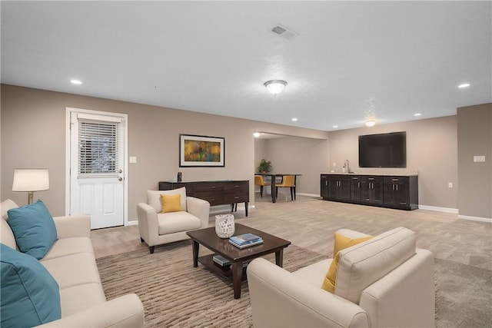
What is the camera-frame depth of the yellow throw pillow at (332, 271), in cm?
122.9
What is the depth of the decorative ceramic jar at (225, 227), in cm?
261.3
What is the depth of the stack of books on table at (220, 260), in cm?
256.1
